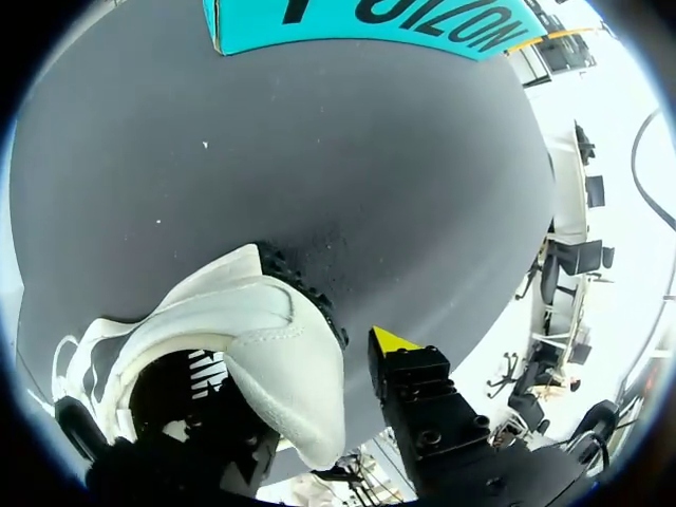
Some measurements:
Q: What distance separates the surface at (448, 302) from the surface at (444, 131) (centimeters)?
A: about 18.5 centimeters
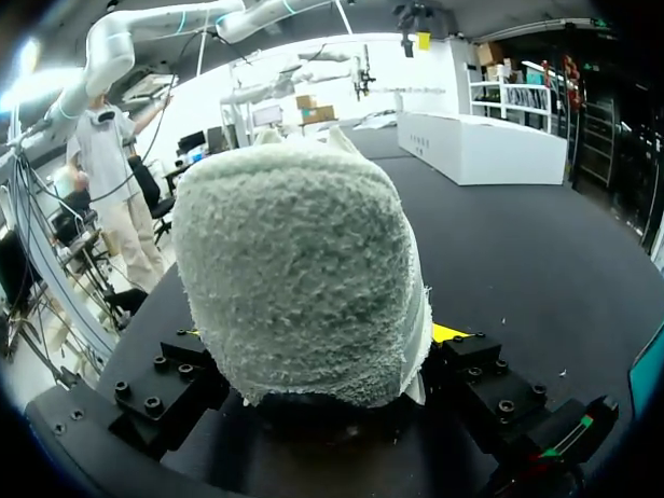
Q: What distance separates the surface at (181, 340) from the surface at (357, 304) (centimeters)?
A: about 7.0 centimeters
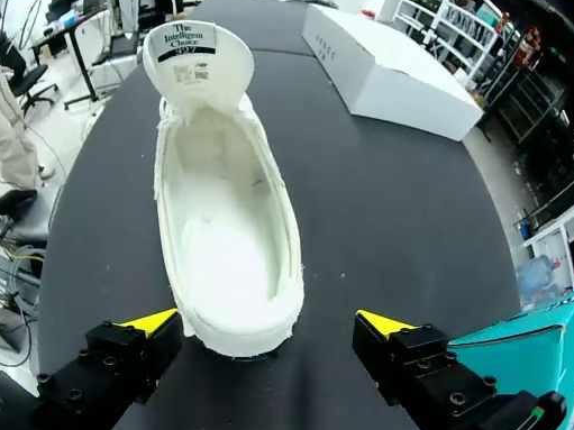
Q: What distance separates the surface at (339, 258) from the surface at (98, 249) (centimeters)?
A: about 24.0 centimeters
